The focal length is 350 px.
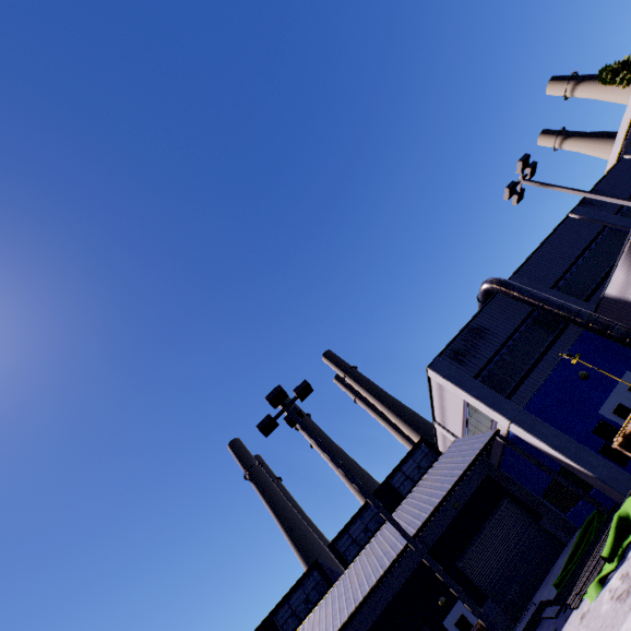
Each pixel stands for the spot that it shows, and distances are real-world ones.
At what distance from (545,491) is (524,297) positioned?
38.1ft

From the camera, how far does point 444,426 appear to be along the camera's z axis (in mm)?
25992

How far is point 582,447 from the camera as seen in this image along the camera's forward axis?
16031 mm

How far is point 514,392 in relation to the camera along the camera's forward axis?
1858 centimetres

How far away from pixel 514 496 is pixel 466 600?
16.9 m

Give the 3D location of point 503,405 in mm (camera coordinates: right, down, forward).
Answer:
(9765, 4661, 18136)

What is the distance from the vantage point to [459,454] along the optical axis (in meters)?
21.1

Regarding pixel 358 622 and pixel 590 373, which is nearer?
pixel 590 373

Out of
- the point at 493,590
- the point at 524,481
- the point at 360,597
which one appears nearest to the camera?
the point at 360,597

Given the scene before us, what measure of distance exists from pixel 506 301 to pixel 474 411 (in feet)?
23.6

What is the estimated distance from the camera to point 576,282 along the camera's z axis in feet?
71.2

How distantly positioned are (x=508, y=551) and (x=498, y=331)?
12813 millimetres

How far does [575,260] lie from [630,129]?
3423 centimetres

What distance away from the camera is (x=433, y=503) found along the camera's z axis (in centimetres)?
1807

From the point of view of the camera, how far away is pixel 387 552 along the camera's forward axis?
1824cm

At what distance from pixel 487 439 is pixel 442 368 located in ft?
14.1

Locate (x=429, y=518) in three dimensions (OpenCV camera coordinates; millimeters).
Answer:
(5614, 9922, 17241)

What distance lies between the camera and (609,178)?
2611 cm

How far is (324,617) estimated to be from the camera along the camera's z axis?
18.6 meters

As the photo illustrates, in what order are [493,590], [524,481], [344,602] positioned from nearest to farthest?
[344,602] < [493,590] < [524,481]

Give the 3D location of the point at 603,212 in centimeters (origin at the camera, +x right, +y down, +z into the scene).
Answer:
(1988, -711, 2404)

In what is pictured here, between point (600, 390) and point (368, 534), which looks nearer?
point (600, 390)

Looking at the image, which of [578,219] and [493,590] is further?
[578,219]
